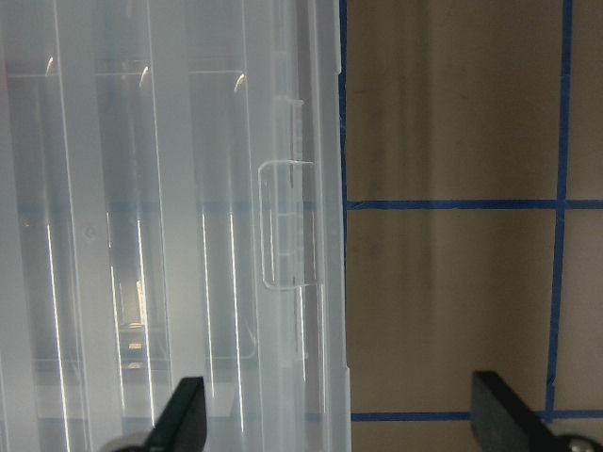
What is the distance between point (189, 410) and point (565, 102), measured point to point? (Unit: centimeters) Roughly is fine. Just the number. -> 49
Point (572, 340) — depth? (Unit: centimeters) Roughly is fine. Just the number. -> 49
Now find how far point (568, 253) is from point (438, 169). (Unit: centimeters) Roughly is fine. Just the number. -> 17
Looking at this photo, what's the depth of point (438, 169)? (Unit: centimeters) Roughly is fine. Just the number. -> 47
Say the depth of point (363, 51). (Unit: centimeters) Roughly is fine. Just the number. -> 46
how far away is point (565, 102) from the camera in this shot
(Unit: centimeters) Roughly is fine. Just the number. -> 46
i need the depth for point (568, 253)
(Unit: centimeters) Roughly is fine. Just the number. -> 48
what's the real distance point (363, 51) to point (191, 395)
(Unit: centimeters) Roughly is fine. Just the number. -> 41
